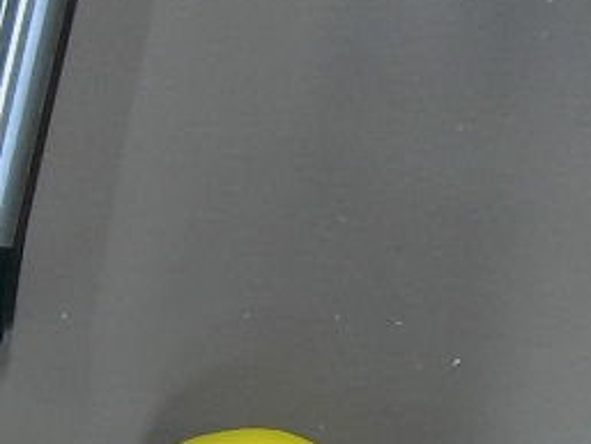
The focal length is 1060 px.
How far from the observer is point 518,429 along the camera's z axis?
1.196ft

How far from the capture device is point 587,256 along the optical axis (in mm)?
361

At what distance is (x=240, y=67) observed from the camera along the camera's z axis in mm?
391

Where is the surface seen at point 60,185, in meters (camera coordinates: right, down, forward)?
(-0.086, -0.013, 0.404)

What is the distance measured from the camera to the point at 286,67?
1.269ft

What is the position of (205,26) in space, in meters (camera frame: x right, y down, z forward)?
(-0.032, -0.071, 0.394)

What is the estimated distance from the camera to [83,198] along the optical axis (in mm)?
402

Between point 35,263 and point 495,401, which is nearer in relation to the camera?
point 495,401

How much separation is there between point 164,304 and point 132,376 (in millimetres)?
29

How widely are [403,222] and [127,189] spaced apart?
10.2 centimetres

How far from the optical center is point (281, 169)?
0.386 m

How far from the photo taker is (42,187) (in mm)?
405

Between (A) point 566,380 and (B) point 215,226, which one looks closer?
(A) point 566,380

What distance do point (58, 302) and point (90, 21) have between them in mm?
104

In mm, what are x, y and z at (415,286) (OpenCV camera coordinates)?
(42, 23, 374)

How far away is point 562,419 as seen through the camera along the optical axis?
0.361 m

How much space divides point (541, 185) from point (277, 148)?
9.6 cm

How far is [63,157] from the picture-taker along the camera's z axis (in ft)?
1.325

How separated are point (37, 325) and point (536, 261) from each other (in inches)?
7.26

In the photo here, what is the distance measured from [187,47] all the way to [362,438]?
0.509 feet

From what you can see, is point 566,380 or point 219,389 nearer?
point 566,380
